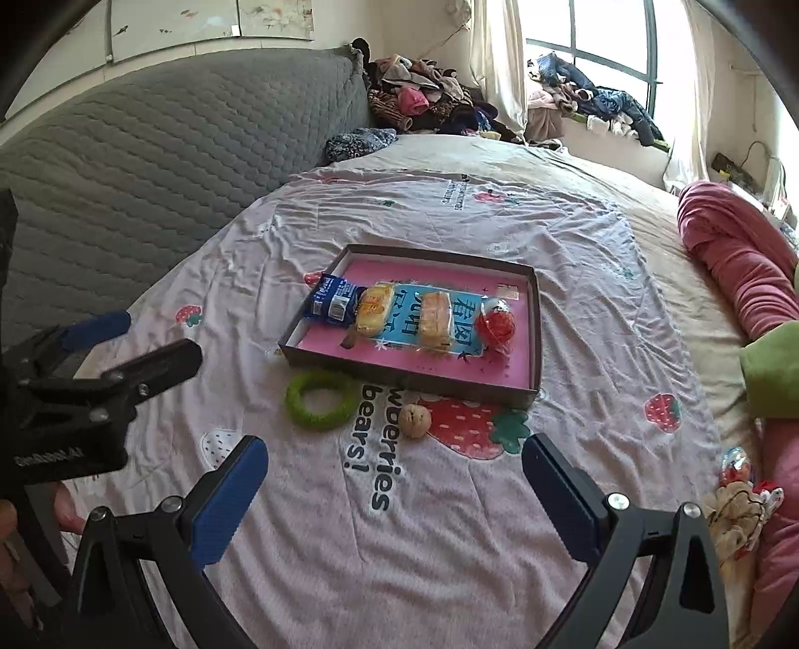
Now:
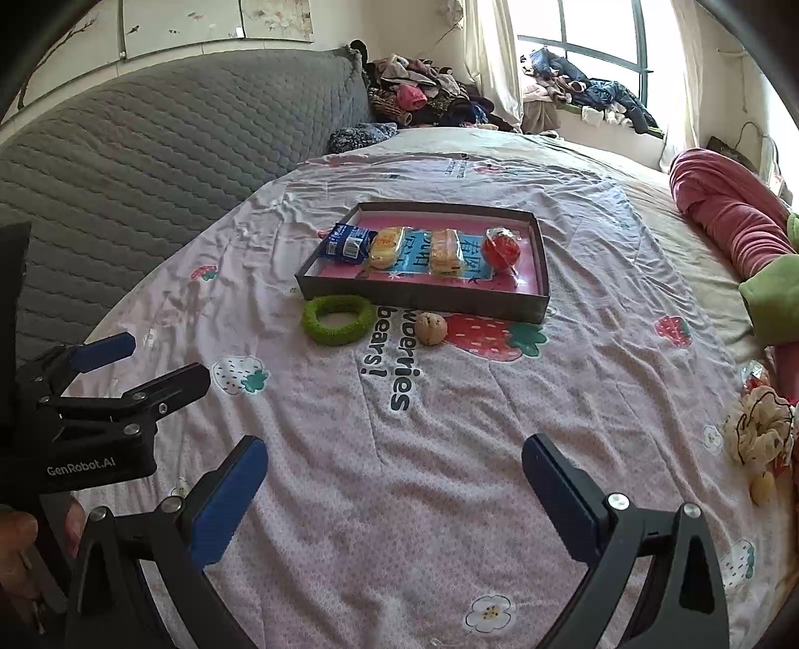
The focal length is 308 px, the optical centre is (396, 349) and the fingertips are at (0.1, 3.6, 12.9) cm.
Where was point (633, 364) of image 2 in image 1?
[614, 461]
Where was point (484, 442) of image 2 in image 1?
[456, 548]
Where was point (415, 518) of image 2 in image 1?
[390, 610]
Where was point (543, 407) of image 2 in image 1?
[515, 512]
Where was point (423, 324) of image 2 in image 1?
[406, 420]
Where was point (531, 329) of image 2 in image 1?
[516, 420]
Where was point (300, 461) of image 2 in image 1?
[290, 552]
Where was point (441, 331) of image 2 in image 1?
[424, 426]
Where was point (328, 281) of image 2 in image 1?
[311, 355]
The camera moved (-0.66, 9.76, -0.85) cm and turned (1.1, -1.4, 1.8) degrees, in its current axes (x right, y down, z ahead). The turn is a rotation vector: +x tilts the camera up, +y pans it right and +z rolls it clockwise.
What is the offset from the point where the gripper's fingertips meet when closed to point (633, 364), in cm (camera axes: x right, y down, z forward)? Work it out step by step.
In image 1: (614, 461)
Lens distortion: too large to triangulate
Depth by eye: about 24.6 cm
Right of the camera: about 24.3 cm
Down from the camera: about 1.5 cm
Offset = (right, down, depth) - fingertips = (24.3, 1.5, 24.6) - (0.1, 3.6, 12.9) = (24.2, -2.1, 11.7) cm
Would the fingertips close on that exact spot? no
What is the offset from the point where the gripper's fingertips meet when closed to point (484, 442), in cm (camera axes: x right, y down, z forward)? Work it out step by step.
In image 1: (456, 548)
Lens distortion: too large to triangulate
Depth by eye: about 21.9 cm
Right of the camera: about 6.7 cm
Down from the camera: about 7.1 cm
Offset = (right, down, depth) - fingertips = (6.7, 7.1, 21.9) - (0.1, 3.6, 12.9) = (6.6, 3.5, 9.0) cm
Would the fingertips close on that exact spot? no
